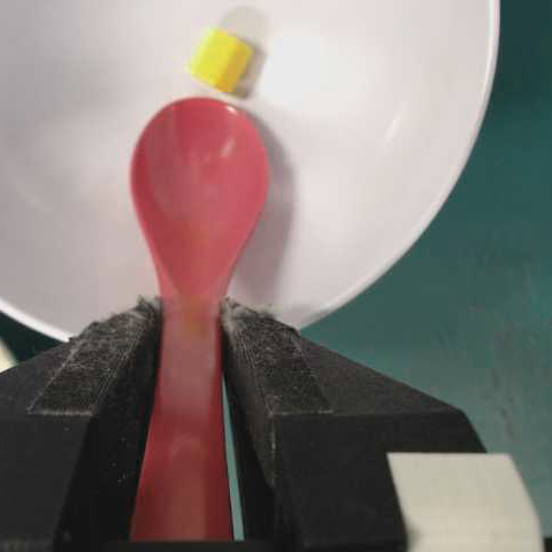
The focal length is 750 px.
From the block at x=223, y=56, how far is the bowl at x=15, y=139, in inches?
Around 2.4 in
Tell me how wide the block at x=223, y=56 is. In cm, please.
Around 1.6 cm
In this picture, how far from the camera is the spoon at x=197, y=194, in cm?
Around 19.1 cm
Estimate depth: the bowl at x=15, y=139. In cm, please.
Around 20.7 cm
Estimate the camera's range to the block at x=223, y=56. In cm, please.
Around 19.9 cm
